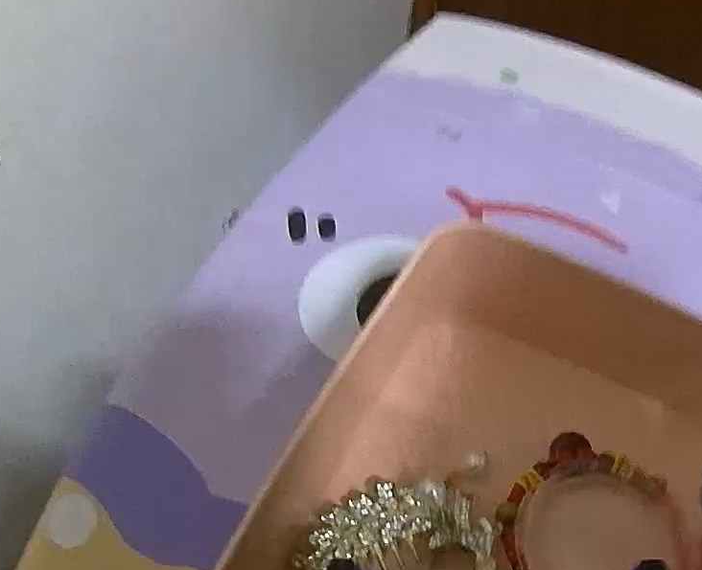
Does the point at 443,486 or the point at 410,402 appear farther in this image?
the point at 410,402

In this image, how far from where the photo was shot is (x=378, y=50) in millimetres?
1332

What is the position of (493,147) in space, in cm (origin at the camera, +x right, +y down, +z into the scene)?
(7.0, -7.3, 29.5)

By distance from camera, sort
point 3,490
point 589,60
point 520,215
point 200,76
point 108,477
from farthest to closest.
point 200,76
point 3,490
point 589,60
point 520,215
point 108,477

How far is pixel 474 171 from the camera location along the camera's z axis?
0.28 metres

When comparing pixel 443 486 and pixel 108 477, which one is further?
pixel 108 477

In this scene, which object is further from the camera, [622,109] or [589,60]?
[589,60]

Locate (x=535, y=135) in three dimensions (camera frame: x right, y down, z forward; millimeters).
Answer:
(95, -84, 305)

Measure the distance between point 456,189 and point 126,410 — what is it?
0.556 ft

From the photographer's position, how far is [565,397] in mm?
189

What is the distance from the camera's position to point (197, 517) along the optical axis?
0.544 ft

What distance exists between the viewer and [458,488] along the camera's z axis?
0.553ft

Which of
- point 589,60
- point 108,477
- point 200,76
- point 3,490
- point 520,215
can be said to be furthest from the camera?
point 200,76

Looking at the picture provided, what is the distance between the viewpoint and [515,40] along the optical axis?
39.2 cm

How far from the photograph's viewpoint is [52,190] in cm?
62.9

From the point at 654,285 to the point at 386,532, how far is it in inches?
6.38

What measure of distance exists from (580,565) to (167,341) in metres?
0.16

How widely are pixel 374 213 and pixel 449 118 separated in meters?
0.09

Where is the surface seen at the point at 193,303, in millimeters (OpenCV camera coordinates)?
(-61, 5, 223)

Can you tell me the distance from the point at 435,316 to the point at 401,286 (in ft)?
0.15

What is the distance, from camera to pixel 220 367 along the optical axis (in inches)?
7.98

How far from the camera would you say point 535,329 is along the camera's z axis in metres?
0.20

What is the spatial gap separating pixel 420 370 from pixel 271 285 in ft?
0.22
